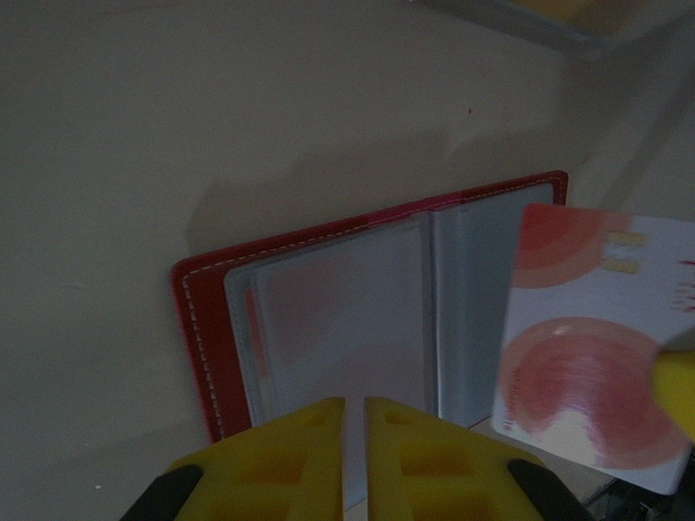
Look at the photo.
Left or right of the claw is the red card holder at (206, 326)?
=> In the photo, the red card holder at (206, 326) is found to the left of the gripper.
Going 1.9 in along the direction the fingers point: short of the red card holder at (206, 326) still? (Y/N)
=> N
